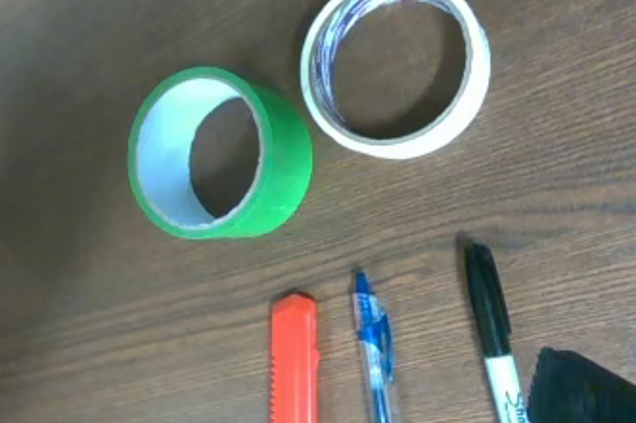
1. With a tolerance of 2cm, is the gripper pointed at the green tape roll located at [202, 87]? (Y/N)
N.
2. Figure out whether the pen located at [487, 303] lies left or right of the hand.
Right.
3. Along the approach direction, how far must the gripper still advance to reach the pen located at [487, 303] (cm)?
15.8cm.
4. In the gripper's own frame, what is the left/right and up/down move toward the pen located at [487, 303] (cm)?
Right 11.1cm; down 11.0cm.
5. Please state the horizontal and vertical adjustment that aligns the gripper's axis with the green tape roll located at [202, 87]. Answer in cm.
Left 2.3cm; down 3.8cm.
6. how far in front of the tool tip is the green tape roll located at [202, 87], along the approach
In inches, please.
9.9in.
